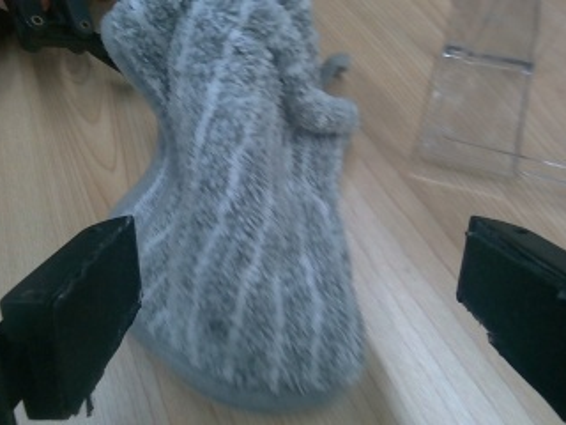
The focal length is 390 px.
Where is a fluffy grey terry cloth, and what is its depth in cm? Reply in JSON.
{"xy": [248, 321], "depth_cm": 11.9}
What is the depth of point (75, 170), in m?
0.21
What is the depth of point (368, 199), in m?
0.18
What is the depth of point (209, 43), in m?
0.13
